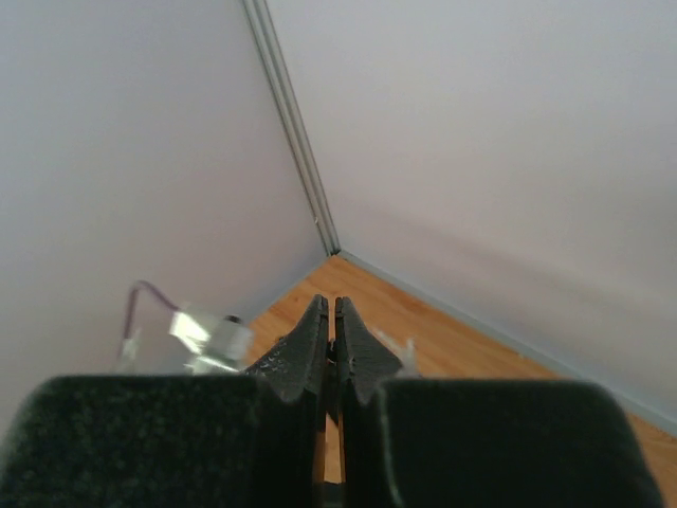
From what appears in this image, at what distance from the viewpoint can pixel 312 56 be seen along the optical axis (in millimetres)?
684

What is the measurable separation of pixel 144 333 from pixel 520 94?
73.7 cm

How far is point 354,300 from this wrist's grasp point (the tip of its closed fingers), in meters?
0.741

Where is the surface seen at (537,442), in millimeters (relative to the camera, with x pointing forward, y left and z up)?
(31, -15, -14)

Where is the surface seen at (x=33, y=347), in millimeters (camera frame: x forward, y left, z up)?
(652, 484, -154)

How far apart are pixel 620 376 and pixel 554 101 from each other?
1.398 feet

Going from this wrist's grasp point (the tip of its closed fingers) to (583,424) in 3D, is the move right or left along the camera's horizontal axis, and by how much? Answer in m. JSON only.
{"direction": "right", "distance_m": 0.026}

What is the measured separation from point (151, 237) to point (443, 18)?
1.870 feet

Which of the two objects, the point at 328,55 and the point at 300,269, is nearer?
the point at 328,55

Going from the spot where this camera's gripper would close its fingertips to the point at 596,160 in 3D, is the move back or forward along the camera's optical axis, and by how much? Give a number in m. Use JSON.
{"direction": "forward", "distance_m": 0.291}

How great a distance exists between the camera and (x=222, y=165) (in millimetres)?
768

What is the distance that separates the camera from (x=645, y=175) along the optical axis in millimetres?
412

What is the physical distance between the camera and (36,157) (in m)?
0.564

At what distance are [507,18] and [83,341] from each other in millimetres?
782

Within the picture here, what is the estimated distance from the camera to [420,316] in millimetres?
806

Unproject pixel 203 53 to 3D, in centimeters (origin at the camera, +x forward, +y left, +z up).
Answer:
(66.9, 21.6, 32.4)

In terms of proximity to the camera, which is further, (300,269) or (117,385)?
(300,269)

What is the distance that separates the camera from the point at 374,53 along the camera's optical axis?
0.577 m

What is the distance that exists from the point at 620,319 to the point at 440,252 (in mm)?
291

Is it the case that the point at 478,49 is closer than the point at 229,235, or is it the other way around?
the point at 478,49

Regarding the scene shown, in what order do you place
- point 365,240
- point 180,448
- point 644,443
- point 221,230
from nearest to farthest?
point 180,448, point 644,443, point 221,230, point 365,240

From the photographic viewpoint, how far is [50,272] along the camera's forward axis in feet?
2.064

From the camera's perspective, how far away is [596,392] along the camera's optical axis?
1.34 inches

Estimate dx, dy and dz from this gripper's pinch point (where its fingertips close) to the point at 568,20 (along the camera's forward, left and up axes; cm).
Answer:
(23.1, -22.4, 23.5)

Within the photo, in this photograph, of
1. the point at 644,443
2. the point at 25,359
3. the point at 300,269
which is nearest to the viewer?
the point at 644,443

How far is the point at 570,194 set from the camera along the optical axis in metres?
0.486
